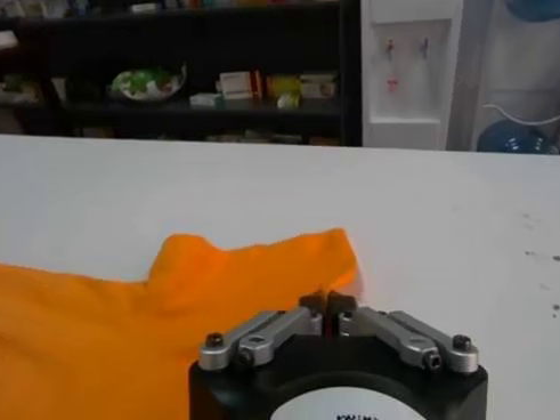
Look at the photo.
I'm trying to figure out if the sleeve at pixel 248,266 or the point at 488,38 is closer to the camera. Which?
the sleeve at pixel 248,266
please estimate depth for the point at 51,152
roughly 0.509 m
I'd like the distance from the camera to the point at 245,32.
roughly 1.639 m
